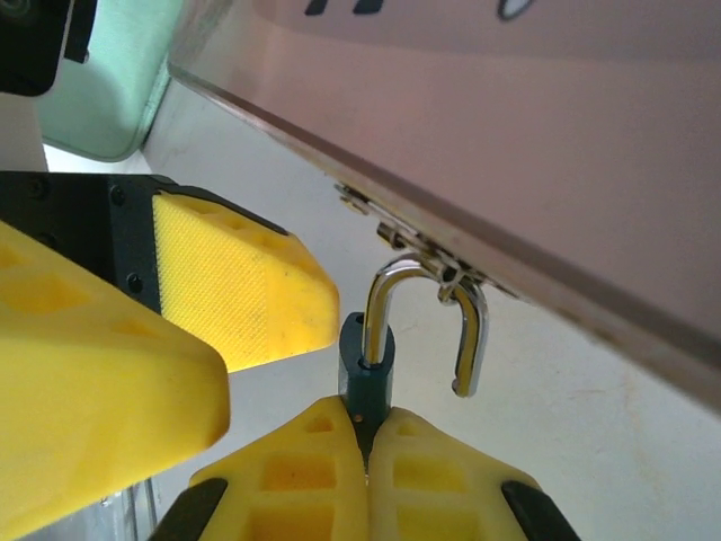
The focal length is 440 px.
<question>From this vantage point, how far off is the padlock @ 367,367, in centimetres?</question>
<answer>8.6 centimetres</answer>
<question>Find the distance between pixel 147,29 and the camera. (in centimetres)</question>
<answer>47.5 centimetres</answer>
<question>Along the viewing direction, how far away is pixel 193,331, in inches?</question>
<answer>4.9 inches</answer>
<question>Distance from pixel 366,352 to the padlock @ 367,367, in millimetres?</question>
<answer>3 millimetres</answer>
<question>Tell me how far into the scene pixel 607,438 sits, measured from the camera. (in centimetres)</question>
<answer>9.8 centimetres</answer>
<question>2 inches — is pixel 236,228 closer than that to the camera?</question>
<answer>no</answer>
